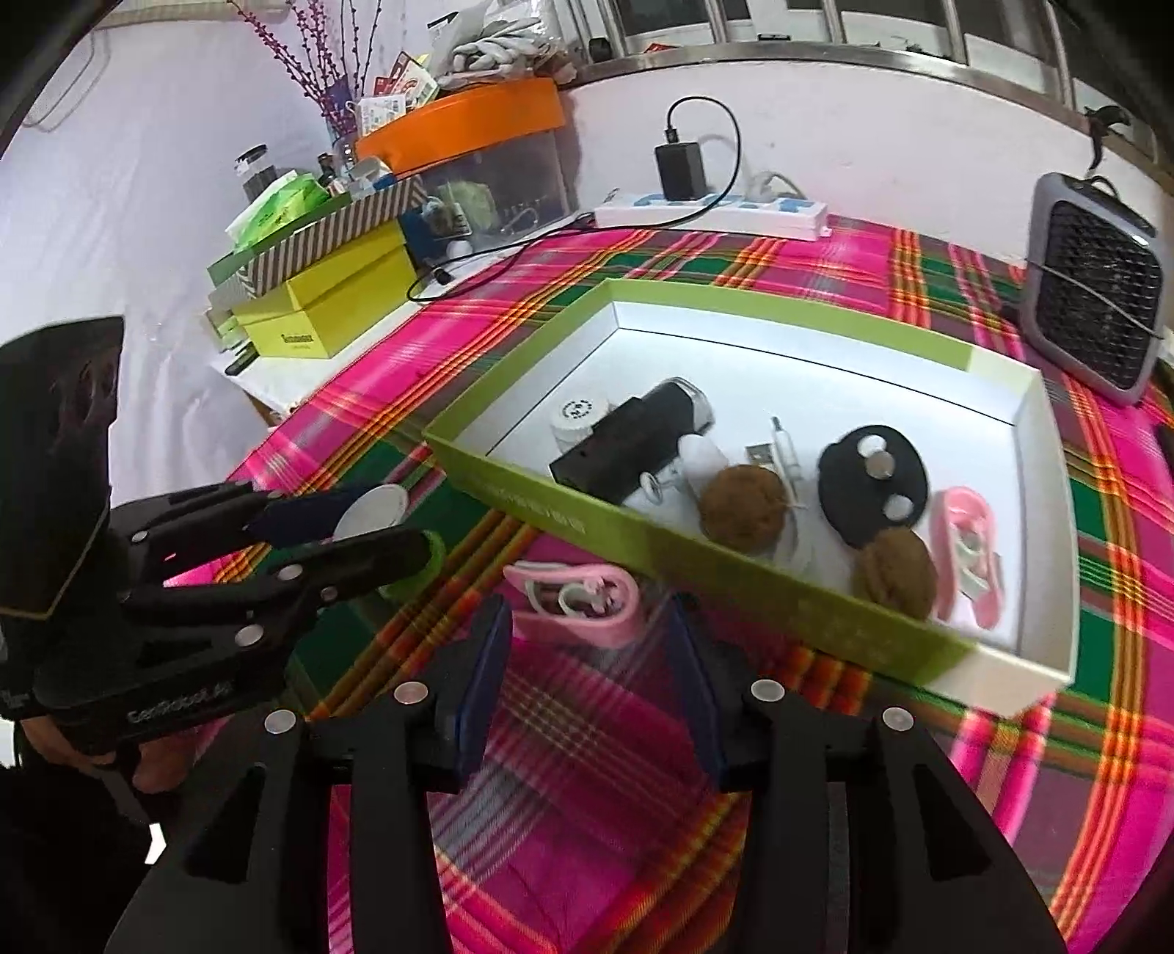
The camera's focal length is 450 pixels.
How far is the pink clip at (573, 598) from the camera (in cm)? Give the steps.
Real span ≈ 2.4 cm
Edges: (572, 642), (575, 567)
Apparent span = sqrt((575 - 572)^2 + (642 - 567)^2) = 75 px
Depth = focal length * real span / apparent span = 450 * 2.4 / 75 = 14.4 cm
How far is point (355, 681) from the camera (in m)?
0.15
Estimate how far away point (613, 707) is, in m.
0.12
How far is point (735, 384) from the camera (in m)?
0.21
